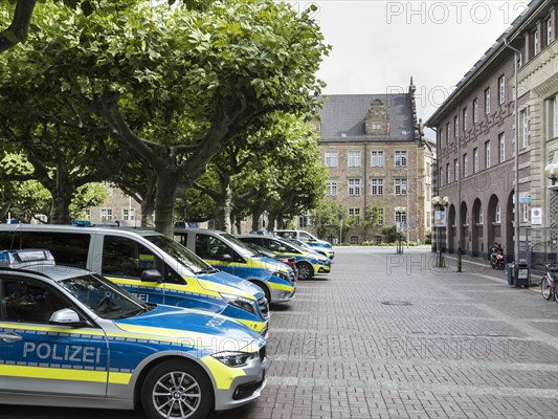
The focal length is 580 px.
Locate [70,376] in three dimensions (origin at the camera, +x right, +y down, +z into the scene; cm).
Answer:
(-192, 154, 533)

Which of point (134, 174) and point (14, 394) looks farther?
point (134, 174)

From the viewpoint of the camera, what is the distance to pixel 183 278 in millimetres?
8345

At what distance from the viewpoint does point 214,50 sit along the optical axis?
1192 cm

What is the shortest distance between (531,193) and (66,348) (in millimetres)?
25771

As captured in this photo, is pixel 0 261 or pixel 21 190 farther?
pixel 21 190

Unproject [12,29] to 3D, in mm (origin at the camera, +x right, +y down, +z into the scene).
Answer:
(-2974, -2000, 6452)

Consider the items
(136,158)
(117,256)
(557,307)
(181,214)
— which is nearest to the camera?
(117,256)

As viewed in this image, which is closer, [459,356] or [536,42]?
[459,356]

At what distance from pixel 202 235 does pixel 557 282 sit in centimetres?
966

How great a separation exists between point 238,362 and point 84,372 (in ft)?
4.64

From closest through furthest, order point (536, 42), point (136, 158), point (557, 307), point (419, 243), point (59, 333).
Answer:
point (59, 333) → point (557, 307) → point (136, 158) → point (536, 42) → point (419, 243)

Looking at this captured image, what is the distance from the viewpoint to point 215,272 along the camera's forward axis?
31.2 feet

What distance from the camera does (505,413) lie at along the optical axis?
19.8ft

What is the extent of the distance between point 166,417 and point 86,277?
190 centimetres

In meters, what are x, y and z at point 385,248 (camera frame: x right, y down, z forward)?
(11.46, 4.21, 62.11)

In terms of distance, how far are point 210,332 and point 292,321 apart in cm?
663

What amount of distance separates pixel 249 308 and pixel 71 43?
270 inches

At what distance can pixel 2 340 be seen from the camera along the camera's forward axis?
5.40 metres

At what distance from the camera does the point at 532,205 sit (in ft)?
88.5

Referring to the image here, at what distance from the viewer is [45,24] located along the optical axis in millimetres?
11965

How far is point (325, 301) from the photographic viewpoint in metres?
15.6

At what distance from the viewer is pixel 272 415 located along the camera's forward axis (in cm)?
587
